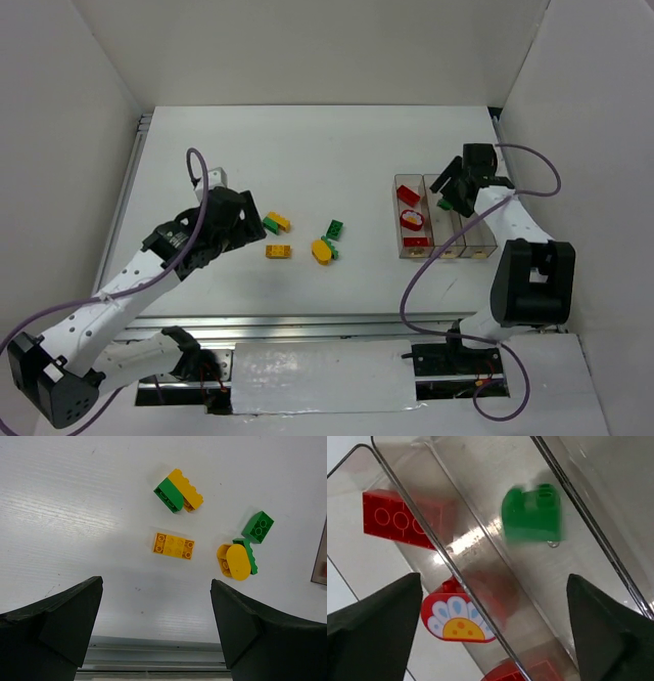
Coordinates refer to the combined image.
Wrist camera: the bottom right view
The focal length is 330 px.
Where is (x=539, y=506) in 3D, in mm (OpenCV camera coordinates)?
(30, -32, 200)

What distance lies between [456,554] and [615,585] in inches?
4.24

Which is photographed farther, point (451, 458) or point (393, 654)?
point (451, 458)

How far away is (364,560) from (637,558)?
19.5 cm

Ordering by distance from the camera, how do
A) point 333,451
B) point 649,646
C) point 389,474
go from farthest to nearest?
point 333,451
point 389,474
point 649,646

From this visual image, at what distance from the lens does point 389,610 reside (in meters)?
0.11

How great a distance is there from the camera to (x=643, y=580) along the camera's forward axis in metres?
0.21

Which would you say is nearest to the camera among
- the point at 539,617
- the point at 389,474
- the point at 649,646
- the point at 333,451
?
the point at 649,646

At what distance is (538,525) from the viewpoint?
20.3cm

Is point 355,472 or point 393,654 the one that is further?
point 355,472

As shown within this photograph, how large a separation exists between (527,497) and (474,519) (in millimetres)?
49

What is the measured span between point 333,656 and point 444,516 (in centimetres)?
14.1

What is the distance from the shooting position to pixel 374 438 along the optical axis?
0.18 meters

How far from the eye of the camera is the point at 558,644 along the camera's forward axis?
248mm

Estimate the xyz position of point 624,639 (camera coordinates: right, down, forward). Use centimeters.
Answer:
(3.2, 1.9, 7.8)

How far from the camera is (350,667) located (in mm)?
88

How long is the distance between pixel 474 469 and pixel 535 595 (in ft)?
0.33

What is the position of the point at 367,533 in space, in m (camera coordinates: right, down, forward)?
(-0.090, -0.019, 0.248)

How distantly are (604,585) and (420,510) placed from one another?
0.13 m

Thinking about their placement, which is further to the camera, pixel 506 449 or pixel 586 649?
pixel 506 449

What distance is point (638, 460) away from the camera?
0.622 feet

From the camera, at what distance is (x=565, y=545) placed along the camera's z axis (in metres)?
0.22

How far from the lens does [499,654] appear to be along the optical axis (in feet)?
0.89
